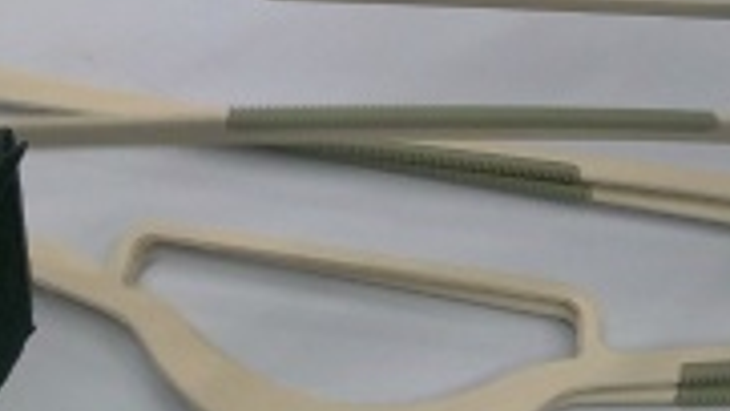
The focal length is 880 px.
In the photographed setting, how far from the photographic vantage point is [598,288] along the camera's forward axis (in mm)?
302

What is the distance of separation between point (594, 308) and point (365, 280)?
74mm

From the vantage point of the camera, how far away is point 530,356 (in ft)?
0.93

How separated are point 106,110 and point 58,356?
0.10 metres

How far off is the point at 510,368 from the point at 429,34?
16.2 centimetres

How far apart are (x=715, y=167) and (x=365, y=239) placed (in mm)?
142

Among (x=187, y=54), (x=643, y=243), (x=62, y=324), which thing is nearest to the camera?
(x=62, y=324)

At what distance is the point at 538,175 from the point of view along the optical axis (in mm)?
324

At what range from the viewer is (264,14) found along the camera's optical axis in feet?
1.25

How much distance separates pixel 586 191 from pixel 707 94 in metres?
0.09

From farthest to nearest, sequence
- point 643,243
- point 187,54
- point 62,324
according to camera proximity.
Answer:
1. point 187,54
2. point 643,243
3. point 62,324

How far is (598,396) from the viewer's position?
0.896 ft

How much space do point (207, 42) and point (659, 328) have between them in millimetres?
208

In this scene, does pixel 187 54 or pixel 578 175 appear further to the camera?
pixel 187 54

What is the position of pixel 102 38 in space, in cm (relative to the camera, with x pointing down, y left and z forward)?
(-7.2, 11.3, 36.4)

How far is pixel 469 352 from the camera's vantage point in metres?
0.28

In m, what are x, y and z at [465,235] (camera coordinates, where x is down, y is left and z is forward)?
(0.010, -0.035, 0.311)

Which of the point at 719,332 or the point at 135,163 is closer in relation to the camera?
the point at 719,332

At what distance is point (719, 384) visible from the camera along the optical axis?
0.28m

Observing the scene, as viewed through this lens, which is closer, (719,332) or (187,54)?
(719,332)

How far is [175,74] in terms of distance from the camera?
35.3 centimetres

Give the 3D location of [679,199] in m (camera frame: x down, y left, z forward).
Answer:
(-0.003, -0.114, 0.328)

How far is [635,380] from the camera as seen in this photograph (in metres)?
0.28
